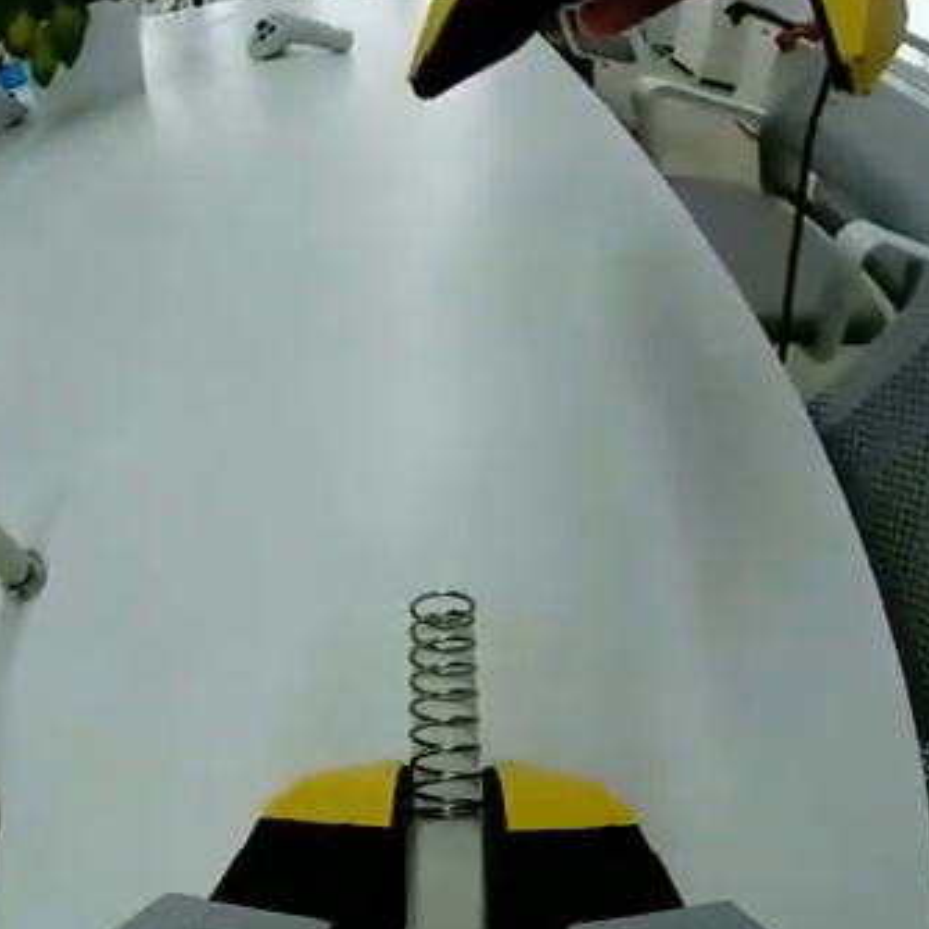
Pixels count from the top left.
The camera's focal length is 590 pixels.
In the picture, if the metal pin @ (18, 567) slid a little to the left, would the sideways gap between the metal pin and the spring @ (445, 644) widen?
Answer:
yes
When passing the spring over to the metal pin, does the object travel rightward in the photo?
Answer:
no
